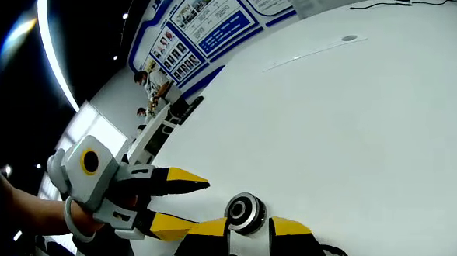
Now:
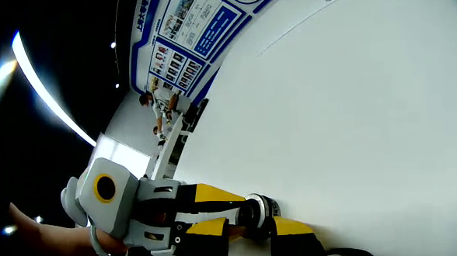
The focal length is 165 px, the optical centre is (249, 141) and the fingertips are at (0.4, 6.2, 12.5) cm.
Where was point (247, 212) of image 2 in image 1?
[238, 209]
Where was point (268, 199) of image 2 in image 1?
[259, 200]
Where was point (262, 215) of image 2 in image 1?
[253, 213]
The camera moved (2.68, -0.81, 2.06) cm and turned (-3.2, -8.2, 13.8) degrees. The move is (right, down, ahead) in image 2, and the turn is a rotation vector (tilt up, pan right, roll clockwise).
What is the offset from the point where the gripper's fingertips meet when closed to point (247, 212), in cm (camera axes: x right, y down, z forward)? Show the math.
In image 1: (238, 209)
Lens distortion: small
Corrected for the turn = (238, 209) rotated by (3.2, 8.2, -13.8) degrees = (277, 197)
Shift in x = 277 - 247 = 30 px
Pixels from centre = 277 - 249 = 28 px
Depth = (focal length × move right - pixels from centre × move ahead) / shift = (165 × 2.68 - 28 × 2.06) / 30 = (442.2 - 57.68) / 30 = 384.52 / 30 = 12.8 cm
Right of the camera ≈ -0.2 cm
Down from the camera ≈ 5.9 cm
Offset = (right, down, depth) - fingertips = (-0.2, 5.9, 12.8) - (0.4, 6.2, 12.5) = (-0.6, -0.3, 0.3) cm
Between the fingers? yes
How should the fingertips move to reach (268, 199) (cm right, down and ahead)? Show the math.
In image 1: (259, 200)
Lens distortion: small
Corrected for the turn = (259, 200) rotated by (3.2, 8.2, -13.8) degrees = (295, 184)
Shift in x = 295 - 268 = 27 px
Pixels from centre = 295 - 249 = 46 px
Depth = (focal length × move right - pixels from centre × move ahead) / shift = (165 × 2.68 - 46 × 2.06) / 27 = (442.2 - 94.76) / 27 = 347.44 / 27 = 12.9 cm
Right of the camera ≈ 1.6 cm
Down from the camera ≈ 4.8 cm
Offset = (right, down, depth) - fingertips = (1.6, 4.8, 12.9) - (0.4, 6.2, 12.5) = (1.2, -1.4, 0.4) cm
Between the fingers? maybe
